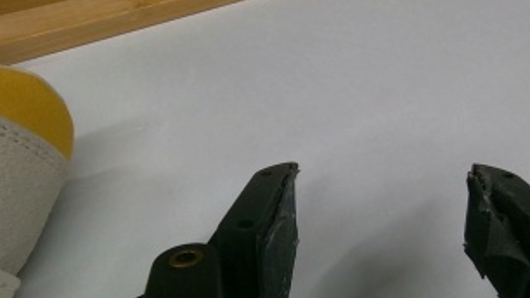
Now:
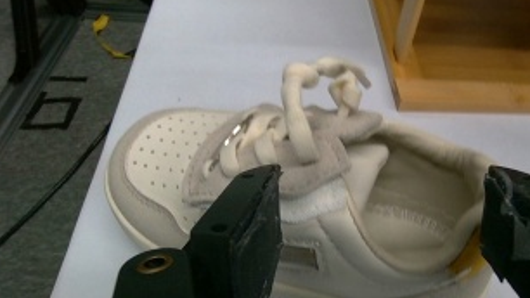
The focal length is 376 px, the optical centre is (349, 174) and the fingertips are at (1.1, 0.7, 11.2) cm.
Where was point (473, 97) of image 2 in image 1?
[67, 21]
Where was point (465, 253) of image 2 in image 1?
out of view
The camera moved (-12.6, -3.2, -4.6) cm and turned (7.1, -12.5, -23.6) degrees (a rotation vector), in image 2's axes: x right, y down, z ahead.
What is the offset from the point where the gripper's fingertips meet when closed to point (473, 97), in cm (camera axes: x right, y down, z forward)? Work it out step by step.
In image 1: (67, 21)
Lens distortion: small
With the camera's turn undone = (67, 21) rotated by (-7.1, 12.5, 23.6) degrees = (247, 16)
Parallax in x = 247 - 473 = -226 px
Pixels from centre = 247 - 349 = -102 px
Depth = (focal length * move right - pixels from centre * move ahead) / parallax = (376 * (-12.6) - (-102) * (-4.6)) / (-226) = (-4737.6 - 469.2) / (-226) = -5206.8 / (-226) = 23.0 cm
Right of the camera = (x - centre x) * depth / focal length = (473 - 349) * 23.0 / 376 = 7.6 cm
Down from the camera = (y - centre y) * depth / focal length = (97 - 174) * 23.0 / 376 = -4.7 cm
From the fingertips = (right, down, depth) - fingertips = (7.6, -4.7, 23.0) - (1.1, 0.7, 11.2) = (6.5, -5.4, 11.8) cm
Between the fingers? no
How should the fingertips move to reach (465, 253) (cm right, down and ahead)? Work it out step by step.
In image 1: out of view, so can't triangulate
Estimated depth ≈ 11.2 cm
Right of the camera = (x - centre x) * depth / focal length = (465 - 349) * 11.2 / 376 = 3.5 cm
Down from the camera = (y - centre y) * depth / focal length = (253 - 174) * 11.2 / 376 = 2.4 cm
From the fingertips = (right, down, depth) - fingertips = (3.5, 2.4, 11.2) - (1.1, 0.7, 11.2) = (2.4, 1.7, 0.0) cm
Between the fingers? maybe
